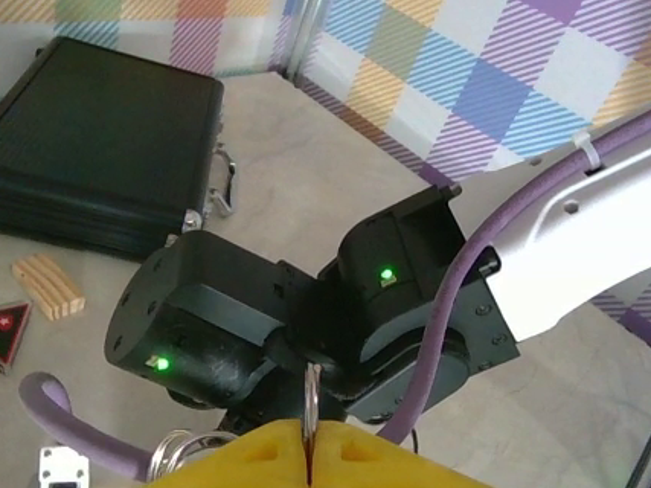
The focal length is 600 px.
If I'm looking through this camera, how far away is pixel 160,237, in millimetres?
510 millimetres.
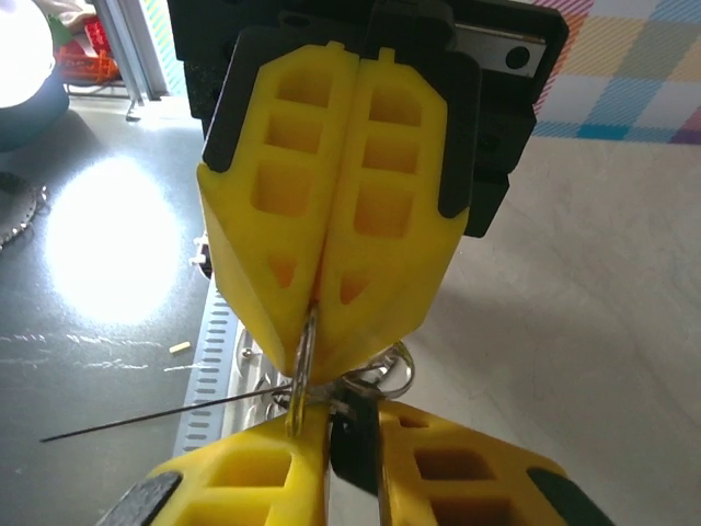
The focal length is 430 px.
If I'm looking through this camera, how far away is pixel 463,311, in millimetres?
500 millimetres.
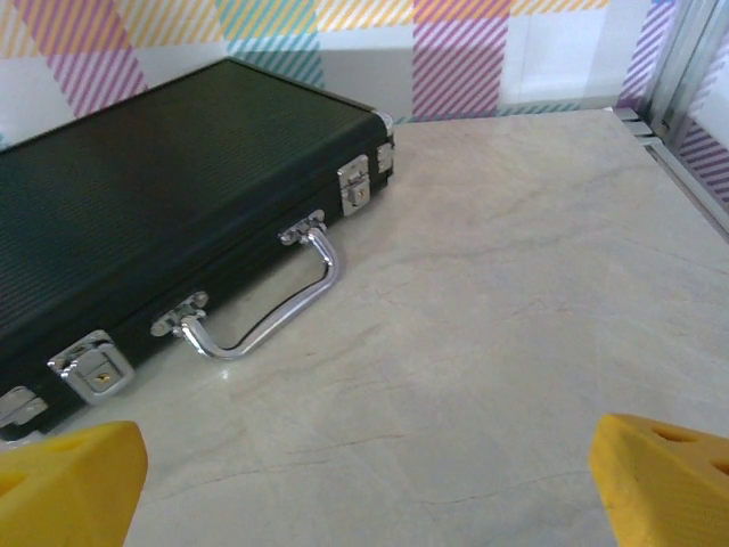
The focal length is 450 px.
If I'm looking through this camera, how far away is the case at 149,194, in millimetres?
275 millimetres.
